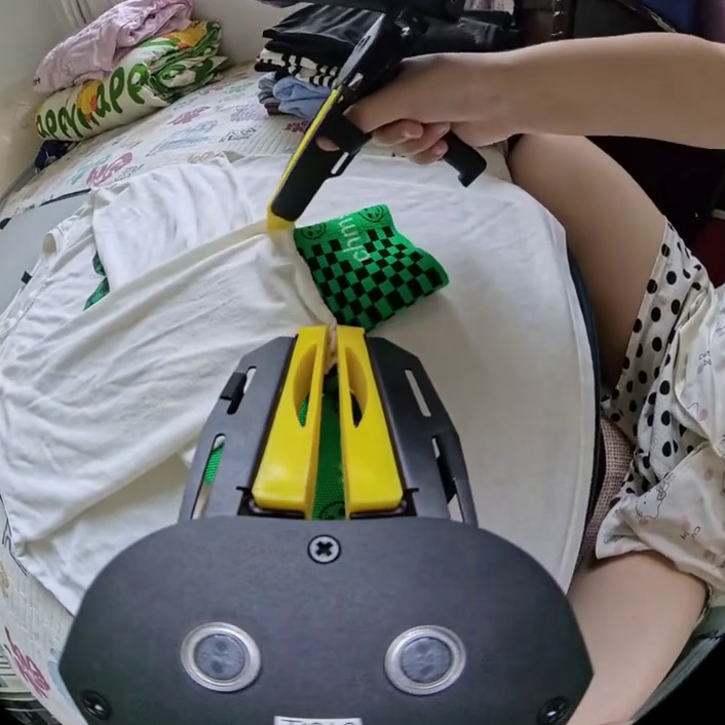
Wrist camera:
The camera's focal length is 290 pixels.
Point column 578, row 336 — depth?
[A] 289mm [B] 162mm [C] 515mm [D] 919mm
Answer: [A]
closer one? point column 152, row 283 / point column 193, row 211
[A] point column 152, row 283 [B] point column 193, row 211
Answer: [A]
In this picture, how far from the camera is point column 240, row 74?
[A] 951mm [B] 1704mm [C] 531mm
Answer: [A]
Which is at a greater distance from the camera, point column 110, row 440 or point column 81, row 237?
[A] point column 81, row 237 [B] point column 110, row 440
Answer: [A]
Q: distance between point column 113, row 123 and point column 578, row 336?
[A] 1458mm [B] 737mm [C] 2051mm [D] 1037mm
Answer: [C]
Point column 113, row 123 is how far from the camera?
[A] 436mm [B] 1476mm [C] 802mm [D] 237mm
Answer: [C]
